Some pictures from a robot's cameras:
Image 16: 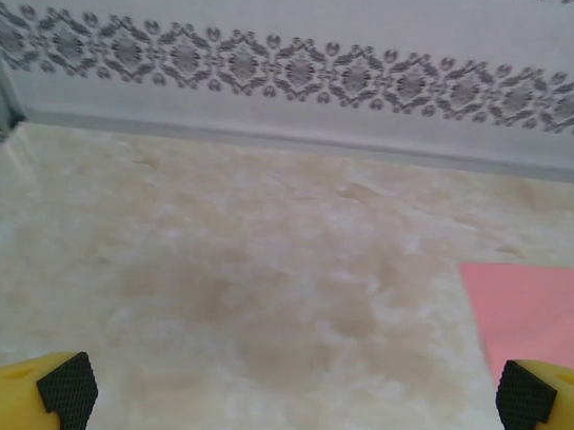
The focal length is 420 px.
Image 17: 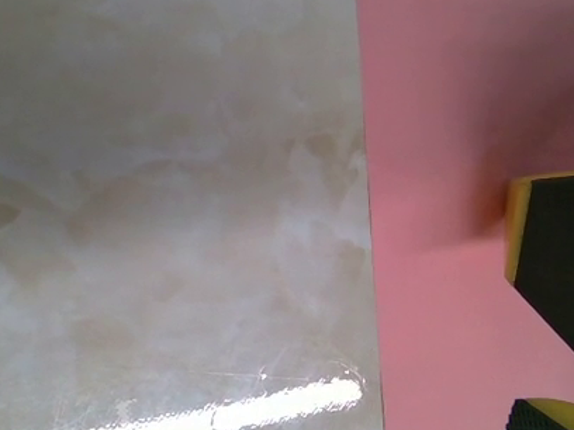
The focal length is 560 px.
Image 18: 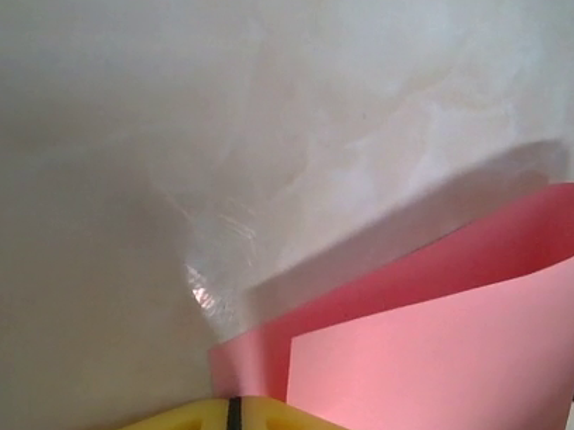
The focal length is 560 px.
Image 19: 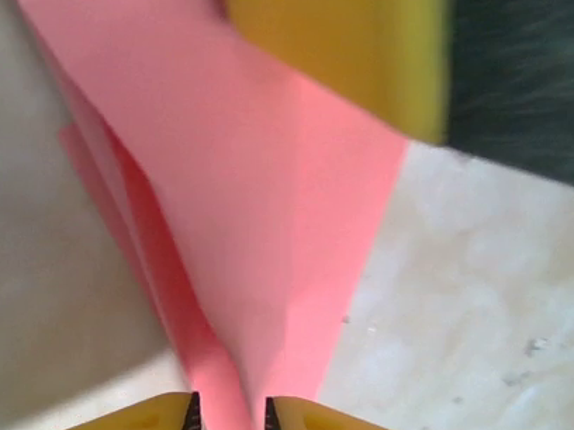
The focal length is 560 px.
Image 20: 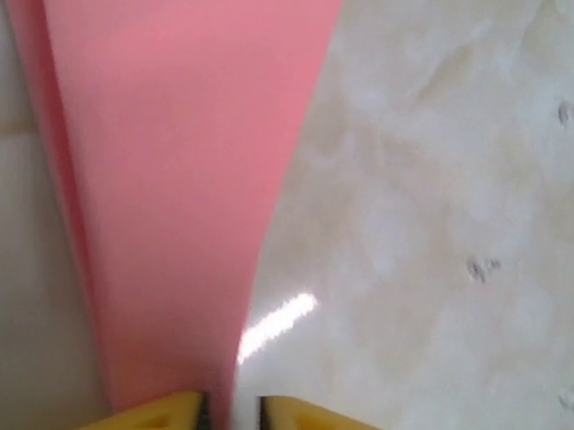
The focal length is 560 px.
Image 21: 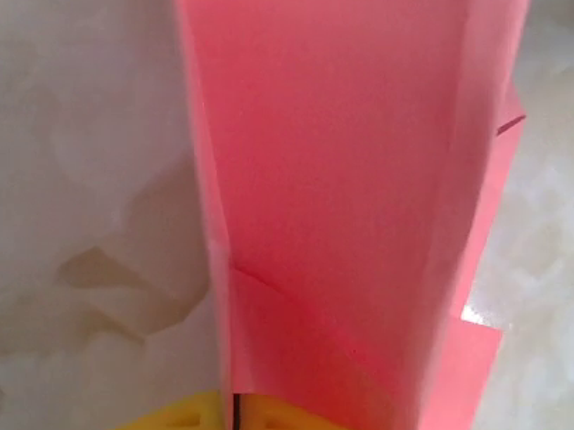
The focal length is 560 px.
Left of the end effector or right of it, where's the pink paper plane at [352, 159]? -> Right, no doubt.
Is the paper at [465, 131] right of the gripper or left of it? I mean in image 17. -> Right, that's it.
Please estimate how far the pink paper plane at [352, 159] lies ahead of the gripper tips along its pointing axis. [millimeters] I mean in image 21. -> That'd be 34 mm.
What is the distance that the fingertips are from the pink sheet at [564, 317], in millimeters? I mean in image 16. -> 349 mm, roughly.
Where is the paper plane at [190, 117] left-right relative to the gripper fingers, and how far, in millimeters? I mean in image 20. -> I'd say 7 mm left.
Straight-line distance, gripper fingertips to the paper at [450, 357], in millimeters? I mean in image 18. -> roughly 48 mm
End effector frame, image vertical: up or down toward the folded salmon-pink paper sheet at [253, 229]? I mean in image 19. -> Needs to go up.
